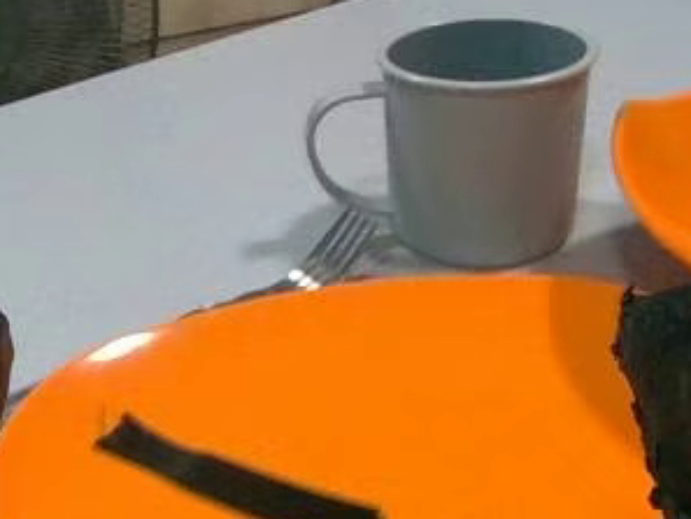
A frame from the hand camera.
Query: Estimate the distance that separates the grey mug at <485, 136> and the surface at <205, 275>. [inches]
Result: 5 inches
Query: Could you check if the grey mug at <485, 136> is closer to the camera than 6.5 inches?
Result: Nope
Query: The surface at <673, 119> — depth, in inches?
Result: Somewhere near 14 inches.
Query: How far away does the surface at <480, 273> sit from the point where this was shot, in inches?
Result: Roughly 14 inches from the viewpoint.
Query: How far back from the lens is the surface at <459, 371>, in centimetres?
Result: Approximately 31 centimetres.
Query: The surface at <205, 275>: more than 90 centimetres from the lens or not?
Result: Nope
